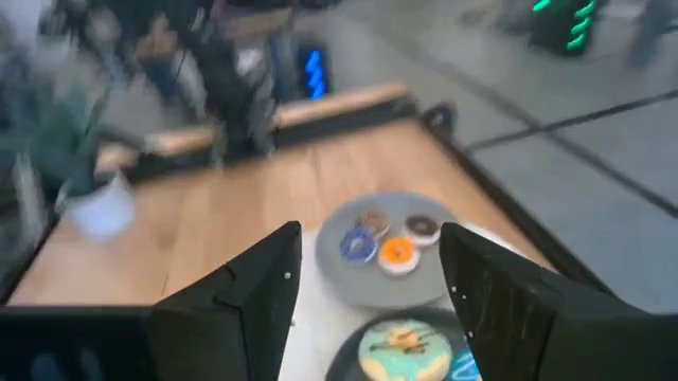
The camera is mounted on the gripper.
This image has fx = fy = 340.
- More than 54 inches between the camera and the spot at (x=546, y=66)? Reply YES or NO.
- YES.
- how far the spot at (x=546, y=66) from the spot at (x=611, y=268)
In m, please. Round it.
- About 2.02 metres.
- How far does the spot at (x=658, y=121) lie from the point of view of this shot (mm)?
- About 1936 millimetres.
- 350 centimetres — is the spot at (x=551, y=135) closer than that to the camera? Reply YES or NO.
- YES.
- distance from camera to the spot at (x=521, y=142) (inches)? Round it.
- About 77 inches.
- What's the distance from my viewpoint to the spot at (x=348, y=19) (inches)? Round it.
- About 178 inches.
